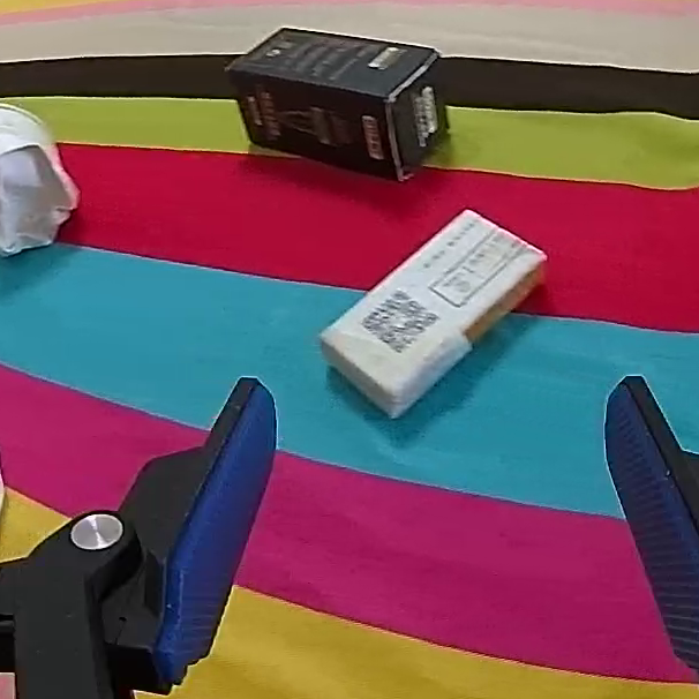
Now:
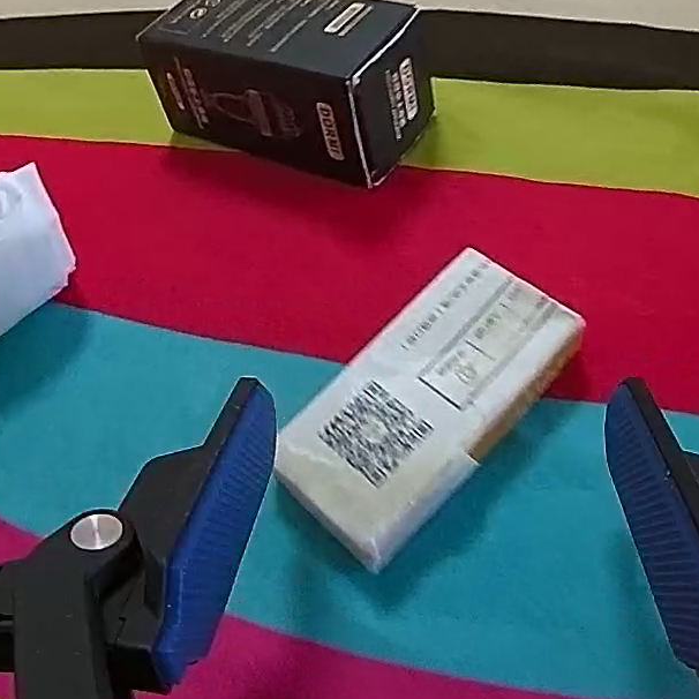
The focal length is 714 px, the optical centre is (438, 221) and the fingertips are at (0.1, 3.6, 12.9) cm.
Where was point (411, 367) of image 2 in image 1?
[425, 282]
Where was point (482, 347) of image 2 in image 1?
[475, 270]
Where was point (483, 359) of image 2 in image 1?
[475, 277]
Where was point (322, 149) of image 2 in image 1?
[366, 151]
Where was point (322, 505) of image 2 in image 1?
[359, 364]
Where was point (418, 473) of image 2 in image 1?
[427, 344]
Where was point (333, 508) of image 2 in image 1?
[368, 366]
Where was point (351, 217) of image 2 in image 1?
[385, 199]
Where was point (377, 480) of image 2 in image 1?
[399, 349]
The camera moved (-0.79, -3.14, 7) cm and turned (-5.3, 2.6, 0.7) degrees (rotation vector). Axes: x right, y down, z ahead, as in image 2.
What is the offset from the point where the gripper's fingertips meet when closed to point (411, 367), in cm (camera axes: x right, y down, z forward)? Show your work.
Same point in image 1: (425, 282)
Lens distortion: small
Without the rotation = (425, 282) rotated by (5.3, -2.6, -0.7) degrees = (393, 216)
Disparity in y = 216 - 367 = -151 px
Pixels from centre = 216 - 221 = -5 px
Depth = (focal length * move down - pixels from centre * move ahead) / disparity = (714 * (-3.14) - (-5) * 7) / (-151) = (-2241.96 - (-35)) / (-151) = -2206.96 / (-151) = 14.6 cm
Right of the camera = (x - centre x) * depth / focal length = (411 - 438) * 14.6 / 714 = -0.6 cm
Down from the camera = (y - centre y) * depth / focal length = (367 - 221) * 14.6 / 714 = 3.0 cm
From the fingertips = (right, down, depth) - fingertips = (-0.6, 3.0, 14.6) - (0.1, 3.6, 12.9) = (-0.7, -0.6, 1.7) cm
Would closing now pinch that exact spot? no
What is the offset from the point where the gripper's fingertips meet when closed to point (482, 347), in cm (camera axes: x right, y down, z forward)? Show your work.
Same point in image 1: (475, 270)
Lens distortion: small
Without the rotation = (475, 270) rotated by (5.3, -2.6, -0.7) degrees = (443, 204)
Disparity in y = 204 - 347 = -143 px
Pixels from centre = 204 - 221 = -17 px
Depth = (focal length * move down - pixels from centre * move ahead) / disparity = (714 * (-3.14) - (-17) * 7) / (-143) = (-2241.96 - (-119)) / (-143) = -2122.96 / (-143) = 14.8 cm
Right of the camera = (x - centre x) * depth / focal length = (482 - 438) * 14.8 / 714 = 0.9 cm
Down from the camera = (y - centre y) * depth / focal length = (347 - 221) * 14.8 / 714 = 2.6 cm
From the fingertips = (right, down, depth) - fingertips = (0.9, 2.6, 14.8) - (0.1, 3.6, 12.9) = (0.8, -1.0, 1.9) cm
Would closing now pinch that exact spot? no
